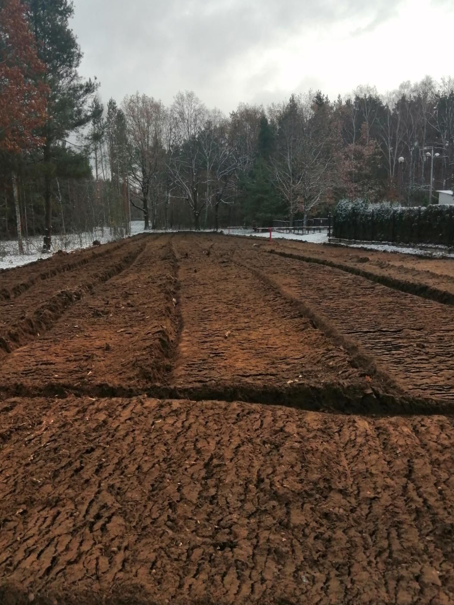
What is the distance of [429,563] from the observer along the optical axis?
220 centimetres

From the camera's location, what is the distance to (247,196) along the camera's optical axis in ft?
179

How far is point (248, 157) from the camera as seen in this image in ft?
177

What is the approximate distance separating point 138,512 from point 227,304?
6126 mm

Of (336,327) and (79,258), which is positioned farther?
(79,258)

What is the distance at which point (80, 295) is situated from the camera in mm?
9985

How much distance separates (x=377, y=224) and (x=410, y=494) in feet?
76.0

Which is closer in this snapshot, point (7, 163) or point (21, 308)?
point (21, 308)

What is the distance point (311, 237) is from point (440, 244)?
1434 centimetres

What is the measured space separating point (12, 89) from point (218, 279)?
1071 centimetres

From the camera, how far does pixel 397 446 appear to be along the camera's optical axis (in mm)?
3344

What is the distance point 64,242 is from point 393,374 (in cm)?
2603

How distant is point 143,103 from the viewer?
175ft

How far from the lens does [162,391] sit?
445 centimetres

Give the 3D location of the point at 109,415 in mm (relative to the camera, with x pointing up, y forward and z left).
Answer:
(-956, 3918, 1003)

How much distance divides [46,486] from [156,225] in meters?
63.6

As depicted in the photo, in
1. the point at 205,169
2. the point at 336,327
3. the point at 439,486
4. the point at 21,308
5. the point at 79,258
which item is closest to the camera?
the point at 439,486

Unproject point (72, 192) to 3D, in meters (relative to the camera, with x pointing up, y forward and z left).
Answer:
(9.61, 40.34, 13.47)

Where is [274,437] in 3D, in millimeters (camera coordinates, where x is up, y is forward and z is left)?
(-1011, 3469, -353)

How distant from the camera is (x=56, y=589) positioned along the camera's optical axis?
2.05 metres

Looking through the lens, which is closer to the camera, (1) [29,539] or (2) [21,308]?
(1) [29,539]

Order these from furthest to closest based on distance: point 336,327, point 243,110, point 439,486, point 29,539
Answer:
point 243,110
point 336,327
point 439,486
point 29,539

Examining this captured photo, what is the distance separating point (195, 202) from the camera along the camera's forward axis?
5229 centimetres
